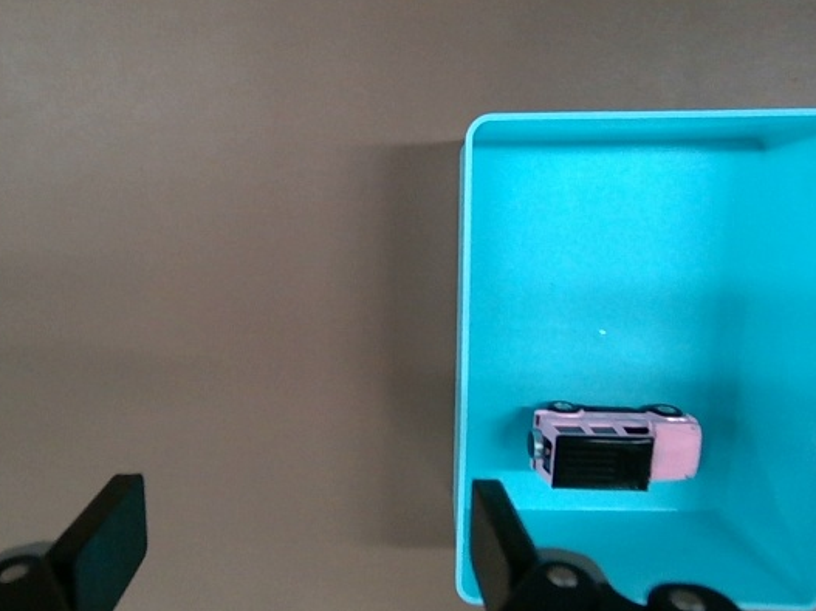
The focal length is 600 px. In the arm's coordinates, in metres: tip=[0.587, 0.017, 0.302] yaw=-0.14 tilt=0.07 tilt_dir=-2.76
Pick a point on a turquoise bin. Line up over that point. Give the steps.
Turquoise bin: at (652, 256)
Spot straight below the gripper: (358, 294)
Error right in the image ≈ 0.222 m
Error up in the image ≈ 0.029 m
Image right, in the arm's axes = (cos(yaw), sin(yaw)) = (cos(-0.14), sin(-0.14)) = (0.990, -0.140)
Image up, in the arm's axes = (-sin(yaw), cos(yaw)) = (0.140, 0.990)
Move = error right × image right + error up × image up = 0.222 × (0.990, -0.140) + 0.029 × (0.140, 0.990) = (0.224, -0.002) m
Goal = tip + move = (0.587, 0.017) + (0.224, -0.002) = (0.811, 0.015) m
Length of the move = √(0.224² + (-0.002)²) = 0.224 m
Lined up before the move (within 0.02 m)? 0.224 ≥ 0.02, so no
